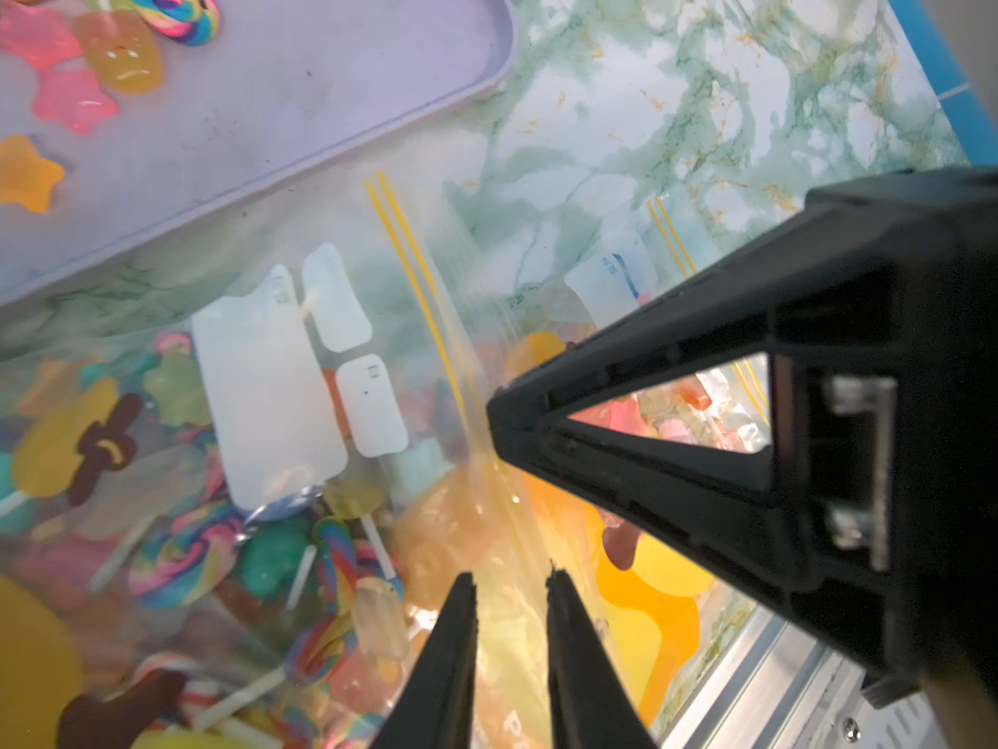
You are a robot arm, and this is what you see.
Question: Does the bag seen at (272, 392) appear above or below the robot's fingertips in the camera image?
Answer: above

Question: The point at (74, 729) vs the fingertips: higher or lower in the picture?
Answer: lower

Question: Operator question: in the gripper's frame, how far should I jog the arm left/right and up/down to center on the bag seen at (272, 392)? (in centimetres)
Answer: left 6.8; up 2.4

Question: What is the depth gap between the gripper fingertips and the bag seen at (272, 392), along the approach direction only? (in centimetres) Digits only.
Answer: 4.3

